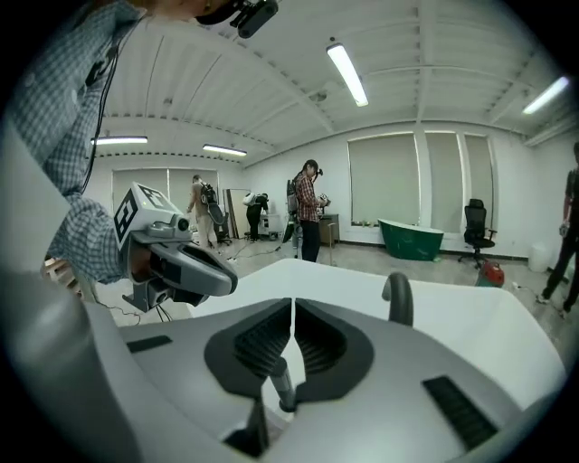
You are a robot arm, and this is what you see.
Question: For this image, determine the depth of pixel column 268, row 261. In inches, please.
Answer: 104.7

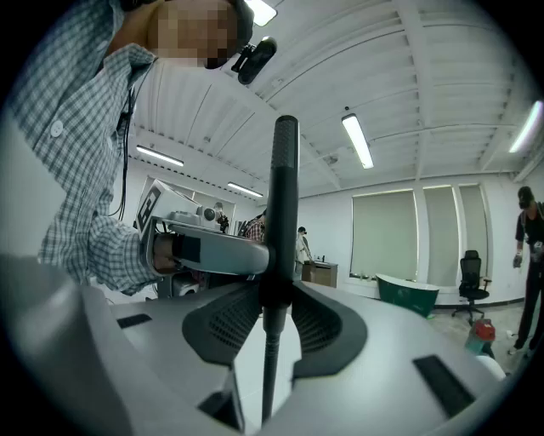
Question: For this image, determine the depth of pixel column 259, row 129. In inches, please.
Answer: 84.2

